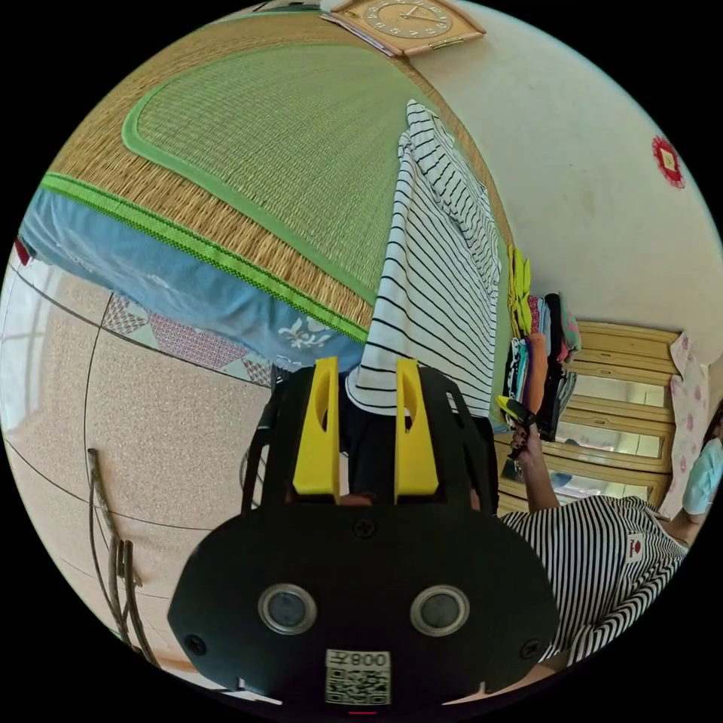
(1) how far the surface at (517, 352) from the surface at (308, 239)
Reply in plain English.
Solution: The Euclidean distance from the surface at (517, 352) to the surface at (308, 239) measures 98.6 cm.
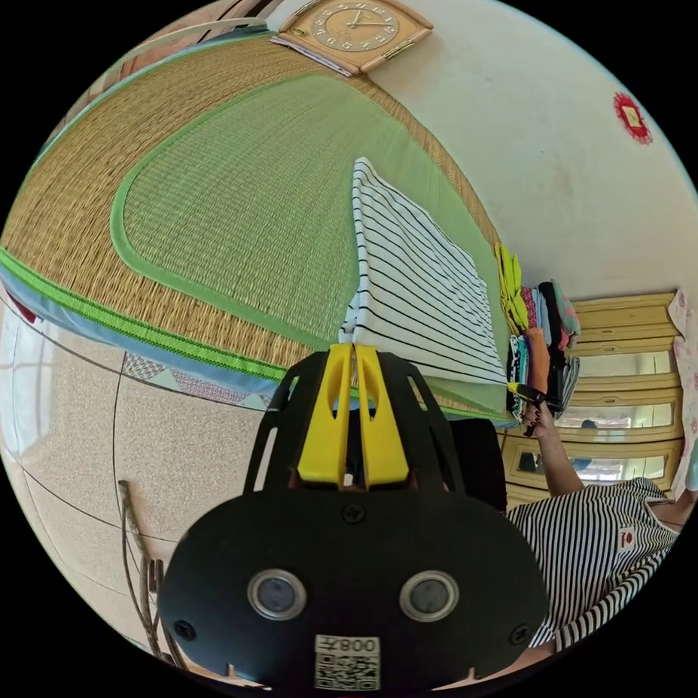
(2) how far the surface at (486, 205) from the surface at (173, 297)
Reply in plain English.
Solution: The Euclidean distance from the surface at (486, 205) to the surface at (173, 297) measures 123.1 cm.
